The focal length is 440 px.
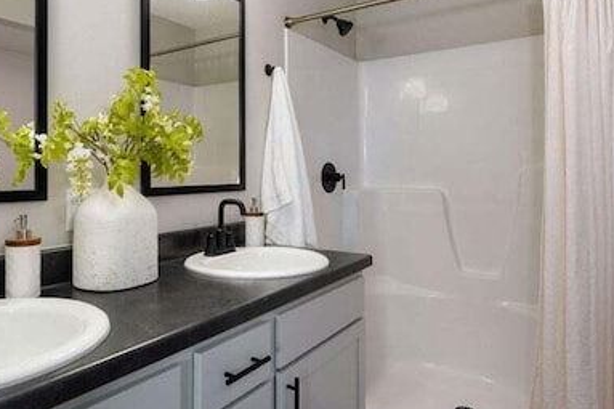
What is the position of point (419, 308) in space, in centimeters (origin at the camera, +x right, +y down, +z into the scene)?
(60, 57, 257)

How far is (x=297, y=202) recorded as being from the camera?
72.2 inches

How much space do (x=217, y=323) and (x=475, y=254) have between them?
1892 mm

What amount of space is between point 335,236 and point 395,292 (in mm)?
503

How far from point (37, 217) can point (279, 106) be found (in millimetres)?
1085

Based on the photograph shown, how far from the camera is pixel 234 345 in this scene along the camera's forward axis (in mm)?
965

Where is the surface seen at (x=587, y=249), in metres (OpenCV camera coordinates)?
(0.93, 0.14, 1.61)

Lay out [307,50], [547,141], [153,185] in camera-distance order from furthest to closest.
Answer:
[307,50]
[547,141]
[153,185]

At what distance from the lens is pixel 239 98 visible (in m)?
1.74

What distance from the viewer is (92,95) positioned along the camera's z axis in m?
1.18

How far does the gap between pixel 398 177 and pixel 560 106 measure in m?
1.08

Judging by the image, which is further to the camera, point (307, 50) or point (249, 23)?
point (307, 50)

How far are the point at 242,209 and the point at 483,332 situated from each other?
152cm

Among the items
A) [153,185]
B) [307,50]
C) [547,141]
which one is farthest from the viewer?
[307,50]

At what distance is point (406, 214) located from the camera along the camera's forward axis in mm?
2601

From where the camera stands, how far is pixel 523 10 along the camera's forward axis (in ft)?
7.49

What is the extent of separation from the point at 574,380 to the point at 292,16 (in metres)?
1.81

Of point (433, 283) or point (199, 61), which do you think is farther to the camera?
point (433, 283)

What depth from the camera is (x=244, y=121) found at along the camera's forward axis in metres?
1.77

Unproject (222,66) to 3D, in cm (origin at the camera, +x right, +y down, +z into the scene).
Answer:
(-34, -54, 166)

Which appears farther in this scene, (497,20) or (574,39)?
(497,20)

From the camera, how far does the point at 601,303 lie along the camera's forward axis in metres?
1.61

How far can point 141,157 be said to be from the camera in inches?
42.0
